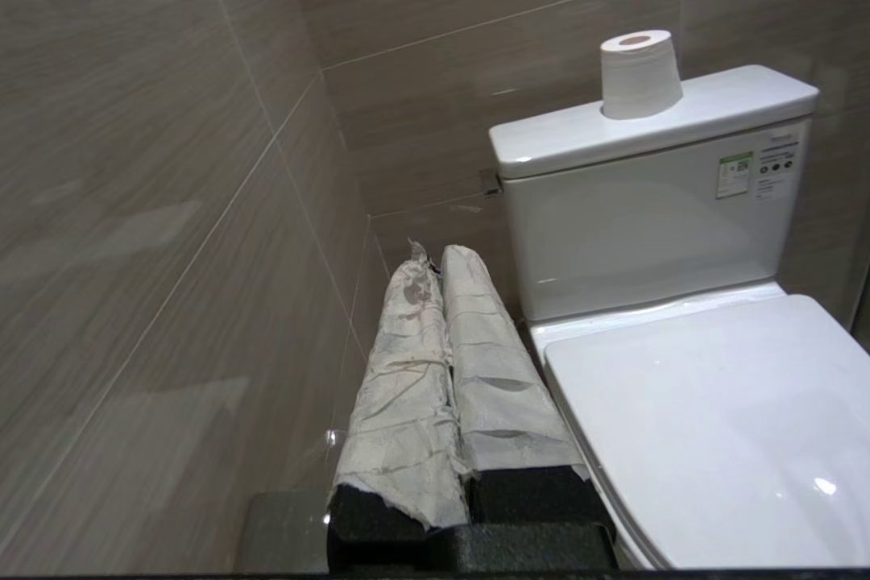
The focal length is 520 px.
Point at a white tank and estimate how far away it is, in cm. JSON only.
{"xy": [650, 200], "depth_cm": 75.2}
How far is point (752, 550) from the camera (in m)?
0.529
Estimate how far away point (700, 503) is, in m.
0.576
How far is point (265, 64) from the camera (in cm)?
63.7
